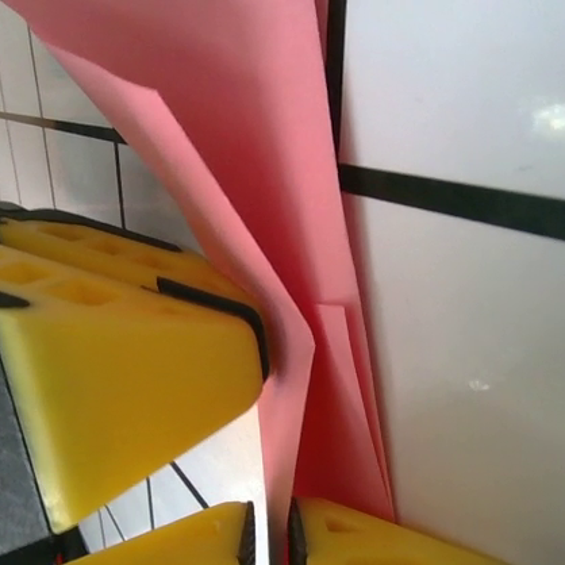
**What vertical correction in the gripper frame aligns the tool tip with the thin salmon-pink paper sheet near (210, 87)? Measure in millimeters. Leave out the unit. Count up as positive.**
69

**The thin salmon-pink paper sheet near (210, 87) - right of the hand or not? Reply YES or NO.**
NO

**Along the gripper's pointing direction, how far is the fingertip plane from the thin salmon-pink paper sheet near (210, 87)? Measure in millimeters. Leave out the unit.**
31

